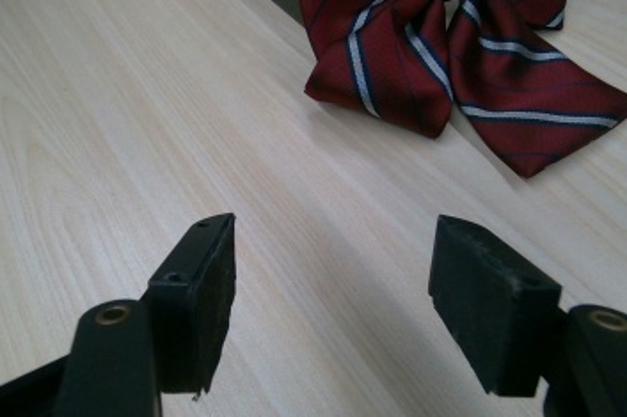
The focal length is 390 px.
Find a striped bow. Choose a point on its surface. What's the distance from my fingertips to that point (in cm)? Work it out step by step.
Where the fingertips would meet: pixel (326, 235), depth ≈ 11.2 cm
Striped bow: pixel (400, 66), depth ≈ 16.2 cm
Forward = object depth − fingertip depth = 16.2 − 11.2 = 5.0 cm
Right of the fingertips ≈ 3.5 cm
Down from the fingertips ≈ -6.8 cm
Distance = √(forward² + right² + down²) = √(5.0² + 3.5² + (-6.8)²) = 9.1 cm
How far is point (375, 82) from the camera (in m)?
0.16
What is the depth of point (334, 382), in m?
0.15
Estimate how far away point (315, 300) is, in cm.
16.2
